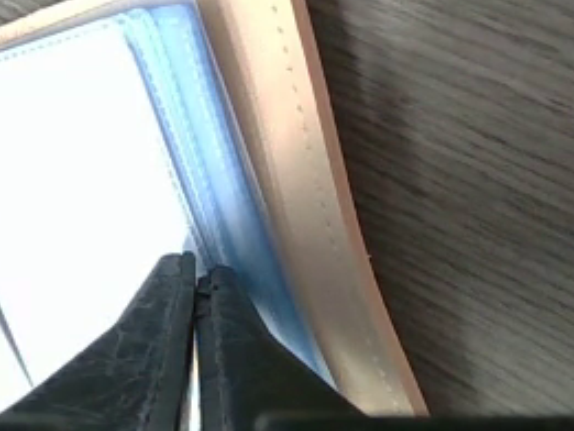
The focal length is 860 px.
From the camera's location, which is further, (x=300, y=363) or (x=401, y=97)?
(x=401, y=97)

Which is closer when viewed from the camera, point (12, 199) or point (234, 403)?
point (234, 403)

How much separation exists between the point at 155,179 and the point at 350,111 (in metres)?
0.036

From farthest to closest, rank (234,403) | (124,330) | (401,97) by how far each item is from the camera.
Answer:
(401,97) → (124,330) → (234,403)

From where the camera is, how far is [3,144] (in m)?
0.157

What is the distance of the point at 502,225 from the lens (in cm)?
12.8

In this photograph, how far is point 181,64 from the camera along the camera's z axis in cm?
13.5

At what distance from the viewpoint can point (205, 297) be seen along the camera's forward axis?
0.124 m

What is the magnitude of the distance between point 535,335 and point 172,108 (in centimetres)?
6.6

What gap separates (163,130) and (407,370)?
0.056 meters

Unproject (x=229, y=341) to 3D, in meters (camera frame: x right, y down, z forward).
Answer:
(-0.007, 0.015, 0.103)

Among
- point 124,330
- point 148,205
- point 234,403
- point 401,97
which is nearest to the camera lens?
point 234,403

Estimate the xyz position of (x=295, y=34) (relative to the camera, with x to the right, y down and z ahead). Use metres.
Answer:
(0.001, -0.027, 0.127)

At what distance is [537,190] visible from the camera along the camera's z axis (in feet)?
0.404

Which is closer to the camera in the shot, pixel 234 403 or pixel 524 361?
pixel 234 403

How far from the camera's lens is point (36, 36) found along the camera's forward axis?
5.99 inches

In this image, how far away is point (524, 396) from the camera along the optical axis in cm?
13.7

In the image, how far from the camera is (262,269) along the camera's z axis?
5.67 inches

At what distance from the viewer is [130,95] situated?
14.1cm

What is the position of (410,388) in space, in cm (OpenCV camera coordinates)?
(2.0, 2.8, 14.4)

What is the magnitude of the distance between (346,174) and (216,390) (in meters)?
0.056

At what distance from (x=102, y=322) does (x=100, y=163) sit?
3.4cm

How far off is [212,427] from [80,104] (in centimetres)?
8.4
